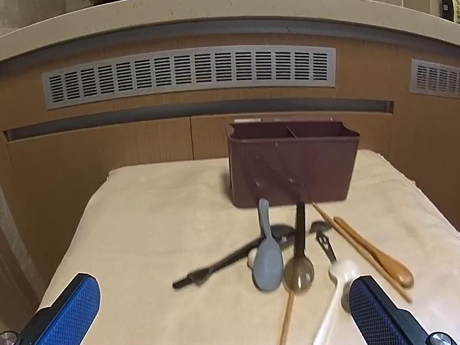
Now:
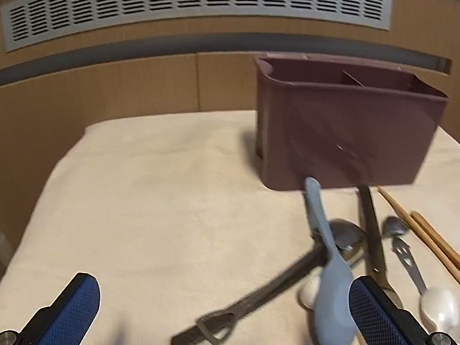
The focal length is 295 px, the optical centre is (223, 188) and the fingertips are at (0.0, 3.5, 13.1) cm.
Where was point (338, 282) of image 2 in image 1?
[267, 250]
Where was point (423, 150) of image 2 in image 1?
[348, 176]
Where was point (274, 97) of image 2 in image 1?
[233, 150]
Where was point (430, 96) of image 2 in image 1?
[349, 137]
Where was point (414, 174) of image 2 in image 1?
[345, 193]
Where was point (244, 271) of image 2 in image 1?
[217, 251]
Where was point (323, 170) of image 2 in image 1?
[275, 194]
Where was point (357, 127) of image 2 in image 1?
[302, 165]
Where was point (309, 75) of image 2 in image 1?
[259, 133]
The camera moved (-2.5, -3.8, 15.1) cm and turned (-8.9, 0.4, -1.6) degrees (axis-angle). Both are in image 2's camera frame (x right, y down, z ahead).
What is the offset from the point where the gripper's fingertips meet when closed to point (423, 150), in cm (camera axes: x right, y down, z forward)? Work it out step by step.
Same point in image 1: (348, 176)
Lens distortion: too large to triangulate
Depth by eye ≈ 24.5 cm
Right of the camera ≈ 20.0 cm
Down from the camera ≈ -3.9 cm
Offset = (right, down, depth) - fingertips = (20.0, -3.9, 24.5) - (0.0, 3.5, 13.1) = (20.0, -7.4, 11.4) cm
Would closing now pinch that exact spot? no
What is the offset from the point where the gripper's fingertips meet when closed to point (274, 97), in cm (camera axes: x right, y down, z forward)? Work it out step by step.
Same point in image 1: (233, 150)
Lens distortion: small
Corrected for the turn = (233, 150) rotated by (8.9, -0.4, 1.6) degrees = (233, 102)
Disparity in x = 233 - 274 = -41 px
Pixels from centre = 233 - 223 = 10 px
Depth = (focal length × move right - pixels from centre × move ahead) / disparity = (295 × (-2.5) - 10 × 15.1) / (-41) = (-737.5 - 151) / (-41) = -888.5 / (-41) = 21.7 cm
Right of the camera ≈ 3.9 cm
Down from the camera ≈ -7.0 cm
Offset = (right, down, depth) - fingertips = (3.9, -7.0, 21.7) - (0.0, 3.5, 13.1) = (3.9, -10.5, 8.6) cm
Would closing now pinch that exact spot? no
